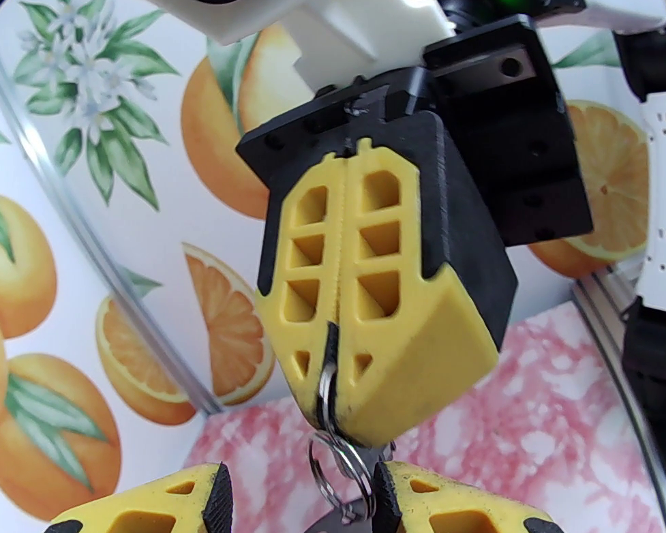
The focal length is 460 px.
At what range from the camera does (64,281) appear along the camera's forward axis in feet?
2.25

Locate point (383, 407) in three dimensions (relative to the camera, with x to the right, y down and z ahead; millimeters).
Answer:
(10, 28, 90)

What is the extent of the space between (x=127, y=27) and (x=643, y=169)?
2.730 feet

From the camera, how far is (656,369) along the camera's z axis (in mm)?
338

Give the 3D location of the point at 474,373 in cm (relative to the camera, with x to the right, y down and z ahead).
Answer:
(3.2, 2.4, 9.9)

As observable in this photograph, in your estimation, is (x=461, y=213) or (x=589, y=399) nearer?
(x=461, y=213)

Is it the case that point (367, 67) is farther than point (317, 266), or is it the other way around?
point (367, 67)

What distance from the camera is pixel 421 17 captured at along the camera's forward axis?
0.371ft

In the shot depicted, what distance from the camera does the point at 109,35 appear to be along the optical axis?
59.5 cm

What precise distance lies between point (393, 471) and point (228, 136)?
2.088 feet

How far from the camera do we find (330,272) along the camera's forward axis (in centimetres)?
10.1

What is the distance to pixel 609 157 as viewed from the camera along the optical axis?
57.9 cm

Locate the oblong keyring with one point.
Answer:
(326, 388)

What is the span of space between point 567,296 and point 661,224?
0.39m

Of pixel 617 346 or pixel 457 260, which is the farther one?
pixel 617 346

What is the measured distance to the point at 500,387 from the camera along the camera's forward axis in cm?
57.5

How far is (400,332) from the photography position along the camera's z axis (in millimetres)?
87

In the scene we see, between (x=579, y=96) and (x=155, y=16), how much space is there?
633mm
